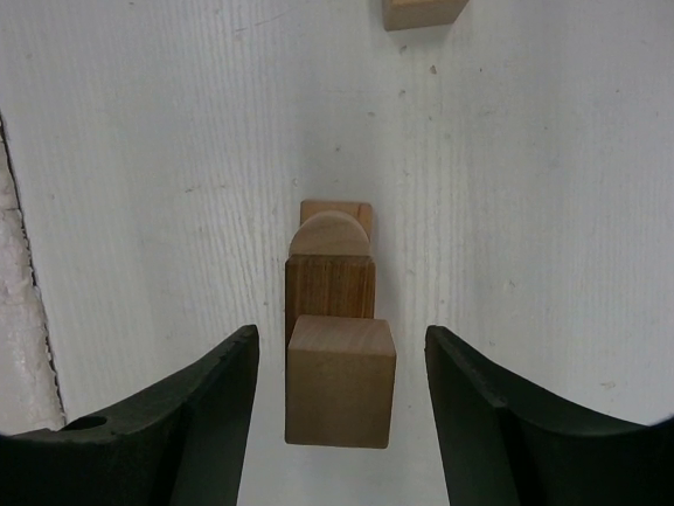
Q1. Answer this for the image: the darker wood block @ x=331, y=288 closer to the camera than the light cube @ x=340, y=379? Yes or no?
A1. No.

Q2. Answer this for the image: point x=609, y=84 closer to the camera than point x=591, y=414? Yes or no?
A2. No.

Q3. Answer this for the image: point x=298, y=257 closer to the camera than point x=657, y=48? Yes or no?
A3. Yes.

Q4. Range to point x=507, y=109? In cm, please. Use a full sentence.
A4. The distance between the lens and point x=507, y=109 is 19.6 cm.

